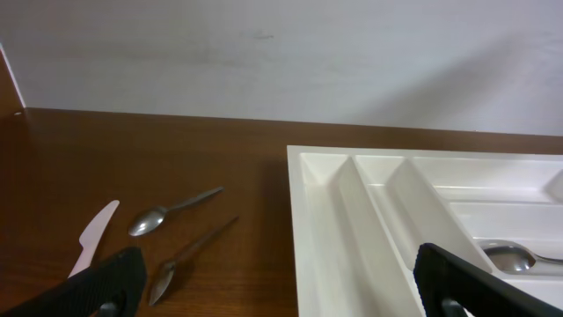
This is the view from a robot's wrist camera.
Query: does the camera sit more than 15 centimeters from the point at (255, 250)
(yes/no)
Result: Yes
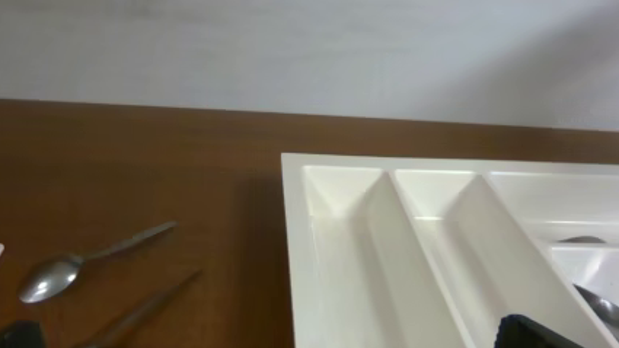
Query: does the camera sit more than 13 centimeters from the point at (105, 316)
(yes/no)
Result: Yes
